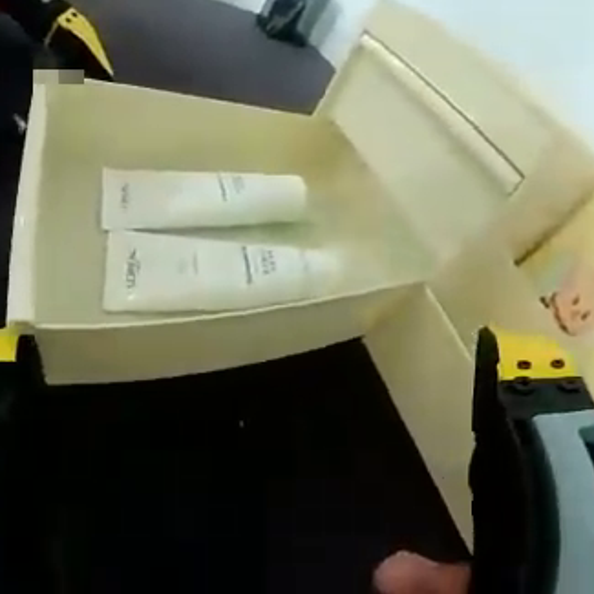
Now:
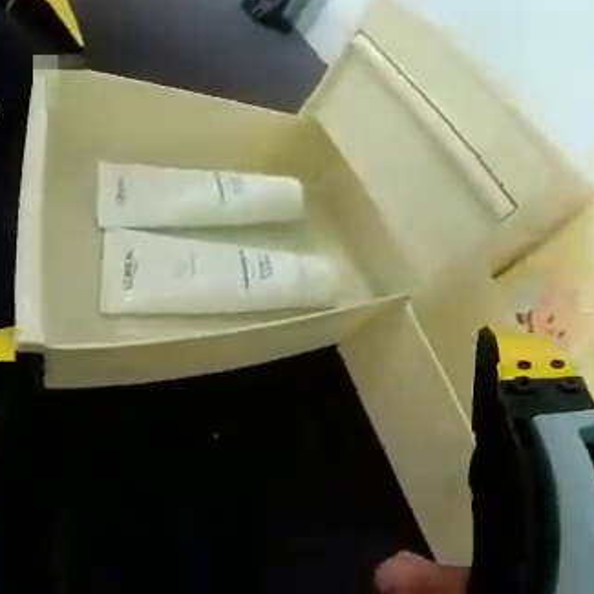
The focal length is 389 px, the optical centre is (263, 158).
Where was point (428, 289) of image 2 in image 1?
[443, 272]
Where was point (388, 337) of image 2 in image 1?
[408, 323]
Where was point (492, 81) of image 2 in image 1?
[490, 63]
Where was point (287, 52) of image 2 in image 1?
[302, 65]
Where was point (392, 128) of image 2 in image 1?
[400, 119]
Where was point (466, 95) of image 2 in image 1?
[467, 79]
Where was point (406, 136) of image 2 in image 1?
[414, 124]
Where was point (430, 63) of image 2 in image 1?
[431, 53]
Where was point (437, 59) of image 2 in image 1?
[437, 48]
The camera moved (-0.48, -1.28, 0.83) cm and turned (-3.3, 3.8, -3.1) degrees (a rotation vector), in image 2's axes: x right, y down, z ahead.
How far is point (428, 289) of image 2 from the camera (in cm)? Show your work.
Same point in image 1: (443, 272)
Lens distortion: too large to triangulate
Depth ~ 15.6 cm
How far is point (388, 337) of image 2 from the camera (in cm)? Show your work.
Same point in image 1: (408, 323)
Lens distortion: too large to triangulate
Depth ~ 16.3 cm
